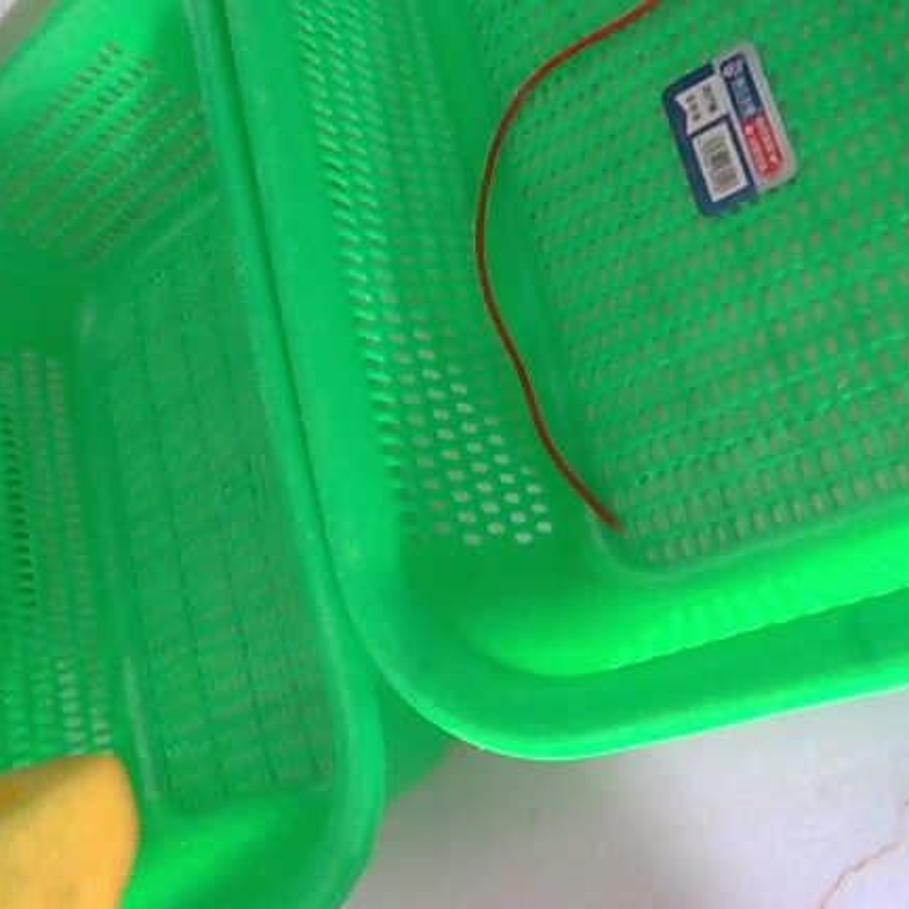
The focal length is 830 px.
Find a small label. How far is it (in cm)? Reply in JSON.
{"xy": [724, 114], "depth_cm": 28.2}
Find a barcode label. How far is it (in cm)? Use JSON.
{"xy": [718, 156], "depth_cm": 28.3}
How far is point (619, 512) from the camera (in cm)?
29.2
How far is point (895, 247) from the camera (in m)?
0.253
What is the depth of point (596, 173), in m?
0.308
